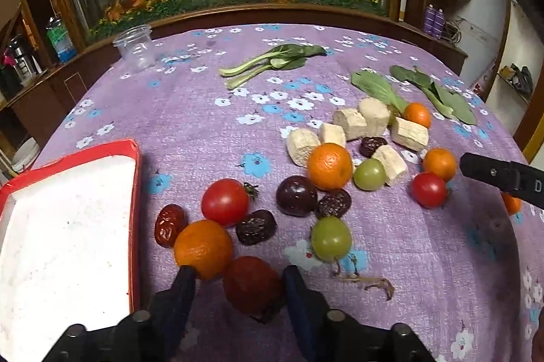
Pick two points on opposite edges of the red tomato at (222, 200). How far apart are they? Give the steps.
Actual size ≈ 3.0 cm
Endpoints: (205, 192), (247, 211)
Size in the image = √((247 − 205)² + (211 − 192)²) = 46 px
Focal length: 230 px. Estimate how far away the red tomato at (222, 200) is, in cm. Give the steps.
Depth = focal length × actual size / size in the image = 230 × 3.0 / 46 = 15.0 cm
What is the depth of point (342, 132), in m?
0.173
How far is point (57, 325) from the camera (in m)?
0.121
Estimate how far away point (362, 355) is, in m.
0.054
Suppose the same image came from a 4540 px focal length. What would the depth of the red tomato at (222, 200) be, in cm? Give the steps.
Depth = focal length × actual size / size in the image = 4540 × 3.0 / 46 = 296.1 cm
